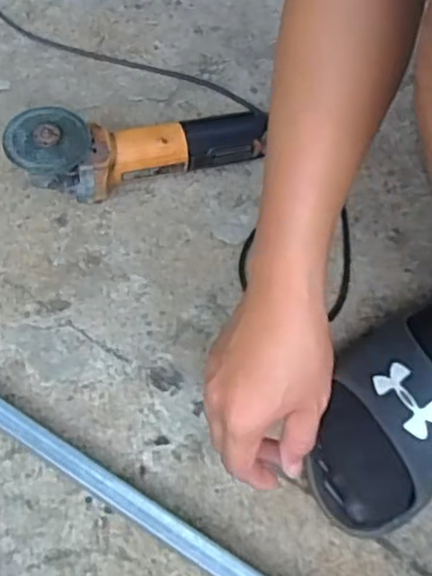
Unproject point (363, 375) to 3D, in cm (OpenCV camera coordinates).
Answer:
(11.9, 6.6, 58.1)

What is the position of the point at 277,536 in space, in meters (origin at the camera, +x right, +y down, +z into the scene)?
(0.043, 0.187, 0.568)

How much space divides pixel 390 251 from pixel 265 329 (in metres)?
0.30

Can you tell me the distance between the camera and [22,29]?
2.600 feet

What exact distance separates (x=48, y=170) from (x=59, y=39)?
29.8 centimetres

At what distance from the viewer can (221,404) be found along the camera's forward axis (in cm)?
46.4

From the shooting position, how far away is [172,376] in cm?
61.3

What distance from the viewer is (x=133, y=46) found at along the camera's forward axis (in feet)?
2.61

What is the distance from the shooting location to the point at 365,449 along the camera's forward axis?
564 millimetres

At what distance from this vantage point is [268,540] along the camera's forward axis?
1.859 feet

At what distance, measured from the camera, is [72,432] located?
581mm

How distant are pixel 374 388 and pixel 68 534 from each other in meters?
0.27

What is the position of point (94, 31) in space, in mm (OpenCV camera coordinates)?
(-162, -343, 799)

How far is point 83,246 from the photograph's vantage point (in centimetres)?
66.0

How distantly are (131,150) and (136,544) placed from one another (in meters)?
0.35

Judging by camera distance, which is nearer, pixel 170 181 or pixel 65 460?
pixel 65 460

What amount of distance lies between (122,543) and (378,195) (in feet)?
1.41

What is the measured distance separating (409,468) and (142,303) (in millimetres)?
261

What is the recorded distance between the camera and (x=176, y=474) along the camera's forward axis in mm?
579
